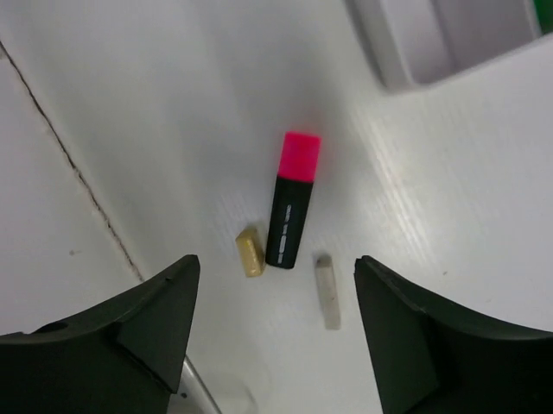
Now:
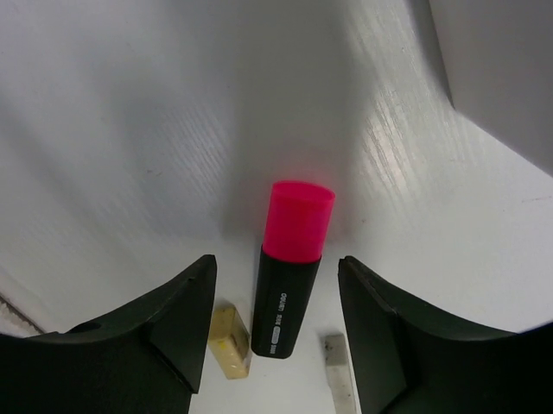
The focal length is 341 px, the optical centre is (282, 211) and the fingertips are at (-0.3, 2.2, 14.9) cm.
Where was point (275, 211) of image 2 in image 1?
[286, 146]
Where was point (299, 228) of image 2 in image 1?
[300, 155]
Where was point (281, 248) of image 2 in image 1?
[289, 170]
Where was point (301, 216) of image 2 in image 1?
[302, 146]
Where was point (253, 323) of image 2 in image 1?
[267, 241]
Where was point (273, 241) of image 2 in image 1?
[284, 165]
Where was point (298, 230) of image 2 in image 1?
[300, 157]
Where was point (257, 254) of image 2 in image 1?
[274, 183]
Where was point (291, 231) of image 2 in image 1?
[295, 157]
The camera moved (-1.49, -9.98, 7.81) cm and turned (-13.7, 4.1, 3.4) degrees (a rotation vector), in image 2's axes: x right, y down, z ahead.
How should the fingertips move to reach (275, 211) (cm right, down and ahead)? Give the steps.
Same point in image 1: (286, 146)
Lens distortion: small
Without the rotation = (286, 146) rotated by (13.7, -4.1, -3.4) degrees = (254, 56)
Shift in y = 56 - 211 = -155 px
Pixels from centre = 56 - 211 = -155 px
Depth = (focal length * move down - pixels from centre * move ahead) / shift = (341 * (-9.98) - (-155) * 7.81) / (-155) = (-3403.18 - (-1210.55)) / (-155) = -2192.63 / (-155) = 14.1 cm
Right of the camera = (x - centre x) * depth / focal length = (275 - 282) * 14.1 / 341 = -0.3 cm
Down from the camera = (y - centre y) * depth / focal length = (211 - 211) * 14.1 / 341 = 0.0 cm
Offset = (right, down, depth) - fingertips = (-0.3, 0.0, 14.1) - (-0.3, 2.2, 14.9) = (0.0, -2.2, -0.8) cm
Would closing now pinch that exact spot? no
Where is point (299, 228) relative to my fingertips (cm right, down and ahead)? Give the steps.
Same point in image 1: (300, 155)
Lens distortion: small
Without the rotation = (300, 155) rotated by (13.7, -4.1, -3.4) degrees = (270, 66)
Shift in y = 66 - 228 = -162 px
Pixels from centre = 66 - 211 = -145 px
Depth = (focal length * move down - pixels from centre * move ahead) / shift = (341 * (-9.98) - (-145) * 7.81) / (-162) = (-3403.18 - (-1132.45)) / (-162) = -2270.73 / (-162) = 14.0 cm
Right of the camera = (x - centre x) * depth / focal length = (299 - 282) * 14.0 / 341 = 0.7 cm
Down from the camera = (y - centre y) * depth / focal length = (228 - 211) * 14.0 / 341 = 0.7 cm
Offset = (right, down, depth) - fingertips = (0.7, 0.7, 14.0) - (-0.3, 2.2, 14.9) = (1.0, -1.5, -0.9) cm
Would closing now pinch that exact spot? maybe
